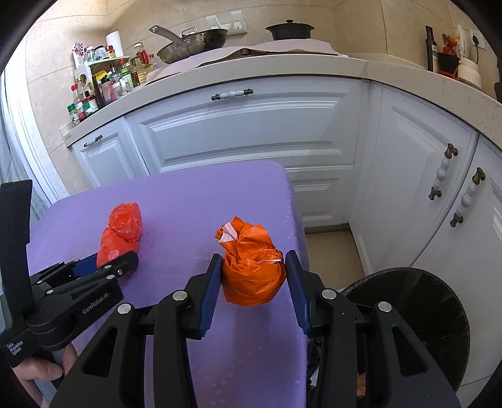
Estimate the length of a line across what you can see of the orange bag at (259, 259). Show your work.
Actual size ≈ 3.5 cm
Endpoints: (222, 264), (282, 256)
Size in the image = sqrt((282 - 222)^2 + (264 - 256)^2) = 61 px
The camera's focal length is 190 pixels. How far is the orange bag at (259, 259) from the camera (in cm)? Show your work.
Distance from the camera = focal length * actual size / size in the image = 190 * 3.5 / 61 = 10.9 cm
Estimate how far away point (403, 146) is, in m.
0.344
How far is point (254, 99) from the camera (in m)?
0.489
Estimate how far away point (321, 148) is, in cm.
58.8
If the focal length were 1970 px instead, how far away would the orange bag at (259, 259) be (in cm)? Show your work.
Distance from the camera = focal length * actual size / size in the image = 1970 * 3.5 / 61 = 113.0 cm
